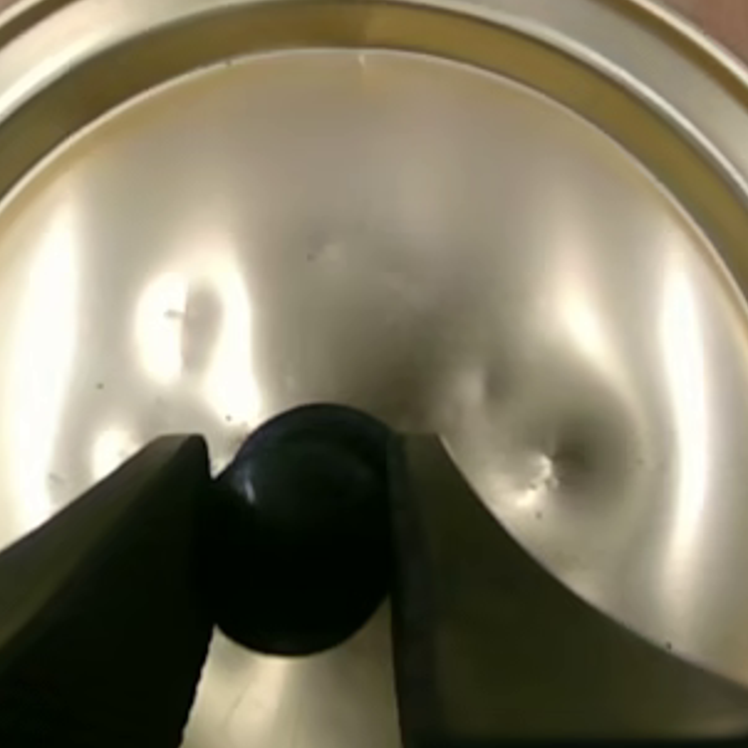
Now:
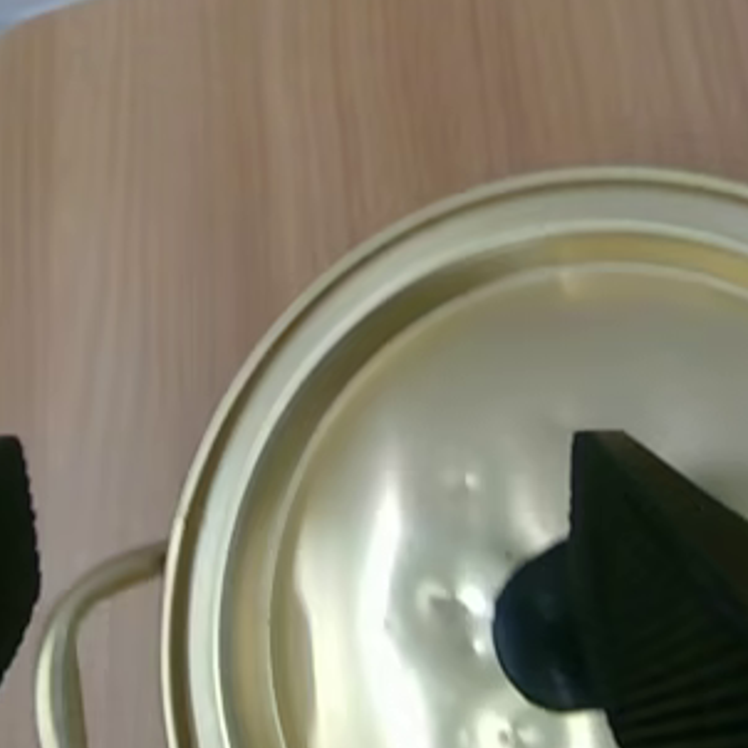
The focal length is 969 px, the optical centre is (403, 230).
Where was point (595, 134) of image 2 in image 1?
hidden
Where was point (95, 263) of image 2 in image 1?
out of view
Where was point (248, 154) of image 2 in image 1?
hidden
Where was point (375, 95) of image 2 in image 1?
out of view
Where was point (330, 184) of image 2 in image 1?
hidden
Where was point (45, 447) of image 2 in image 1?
out of view
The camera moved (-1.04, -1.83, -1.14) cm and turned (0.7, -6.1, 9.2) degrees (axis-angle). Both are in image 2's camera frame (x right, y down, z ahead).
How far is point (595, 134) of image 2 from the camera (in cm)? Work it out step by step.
Same point in image 1: hidden, so can't triangulate
Depth ≈ 27.4 cm
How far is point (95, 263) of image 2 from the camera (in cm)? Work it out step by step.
Same point in image 1: out of view, so can't triangulate
Depth ≈ 32.6 cm
